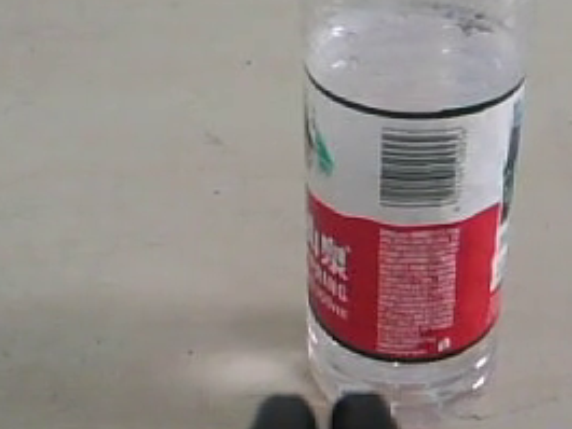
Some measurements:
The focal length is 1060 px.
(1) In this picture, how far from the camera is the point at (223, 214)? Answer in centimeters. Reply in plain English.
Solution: The depth is 44.9 centimetres.
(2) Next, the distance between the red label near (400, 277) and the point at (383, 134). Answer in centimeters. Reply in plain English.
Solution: They're about 4.8 centimetres apart.
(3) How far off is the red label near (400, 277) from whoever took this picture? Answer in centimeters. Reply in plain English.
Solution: That's 32.6 centimetres.
